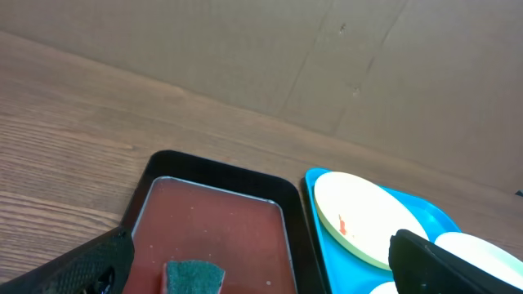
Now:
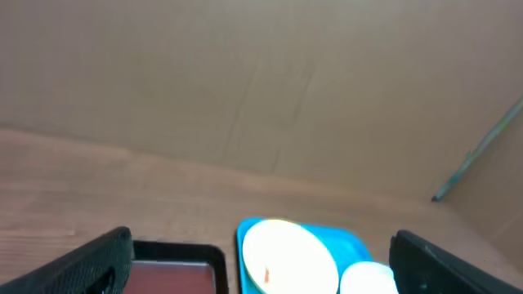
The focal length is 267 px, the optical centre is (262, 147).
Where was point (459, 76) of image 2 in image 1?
out of view
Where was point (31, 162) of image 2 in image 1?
[90, 82]
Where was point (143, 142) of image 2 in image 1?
[200, 82]
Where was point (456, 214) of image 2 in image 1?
out of view
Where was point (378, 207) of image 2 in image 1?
[455, 186]
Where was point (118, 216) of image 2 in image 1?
[174, 141]
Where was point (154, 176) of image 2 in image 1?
[211, 115]
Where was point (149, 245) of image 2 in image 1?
[213, 165]
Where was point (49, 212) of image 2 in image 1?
[105, 125]
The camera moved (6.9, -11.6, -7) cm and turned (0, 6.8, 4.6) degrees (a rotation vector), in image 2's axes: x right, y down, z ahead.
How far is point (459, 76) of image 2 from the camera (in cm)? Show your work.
Match in image 1: out of view, so can't triangulate
Depth ≈ 73.7 cm
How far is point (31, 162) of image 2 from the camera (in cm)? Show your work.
Match in image 1: (90, 82)
Lens distortion: small
With the camera's turn undone = (90, 82) rotated by (0, -6.8, -4.6) degrees = (36, 93)
Parallax in y = 93 − 162 = -69 px
Pixels from centre = 93 − 147 = -54 px
Depth = (focal length × move down − pixels from centre × move ahead) ÷ parallax = (267 × (-11.6) − (-54) × (-7)) ÷ (-69) = (-3097.2 − 378) ÷ (-69) = -3475.2 ÷ (-69) = 50.4 cm
